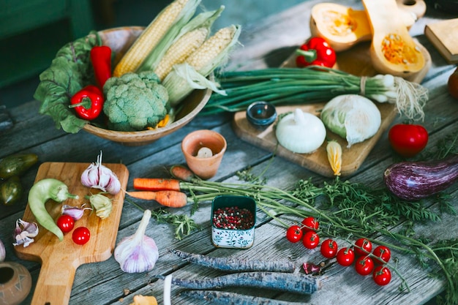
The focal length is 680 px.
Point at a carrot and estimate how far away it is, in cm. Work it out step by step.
Pixel: (254, 281)
Edge pixels: (155, 276), (320, 284)
Size in pixels = sqrt((320 - 155)**2 + (284 - 276)**2) = 165 px
Actual size ~ 20.5 cm
Depth = focal length * actual size / size in pixels = 680 * 20.5 / 165 = 84.5 cm
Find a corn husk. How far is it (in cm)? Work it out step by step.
Pixel: (192, 79)
Edge pixels: (169, 96), (241, 30)
Size in pixels = sqrt((241 - 169)**2 + (96 - 30)**2) = 98 px
Actual size ~ 14.3 cm
Depth = focal length * actual size / size in pixels = 680 * 14.3 / 98 = 99.2 cm
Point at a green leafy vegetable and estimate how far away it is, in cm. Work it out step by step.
Pixel: (66, 82)
Edge pixels: (55, 127), (89, 33)
Size in pixels = sqrt((89 - 55)**2 + (127 - 33)**2) = 100 px
Actual size ~ 14.2 cm
Depth = focal length * actual size / size in pixels = 680 * 14.2 / 100 = 96.6 cm
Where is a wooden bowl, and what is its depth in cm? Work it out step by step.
Pixel: (144, 136)
Edge pixels: (109, 29), (164, 134)
Size in pixels = sqrt((164 - 109)**2 + (134 - 29)**2) = 119 px
Actual size ~ 17.5 cm
Depth = focal length * actual size / size in pixels = 680 * 17.5 / 119 = 100.0 cm
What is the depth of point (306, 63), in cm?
110.5
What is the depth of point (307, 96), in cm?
105.3
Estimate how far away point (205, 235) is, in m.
0.91
